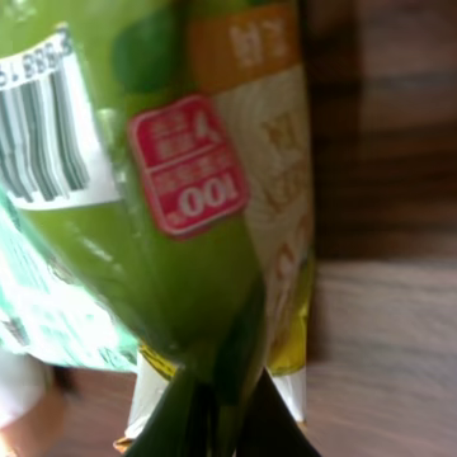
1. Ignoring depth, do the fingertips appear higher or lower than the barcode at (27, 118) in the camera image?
Lower.
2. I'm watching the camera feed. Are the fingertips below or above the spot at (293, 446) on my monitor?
Above.
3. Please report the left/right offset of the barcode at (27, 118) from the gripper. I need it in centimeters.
Left: 3.2 cm.
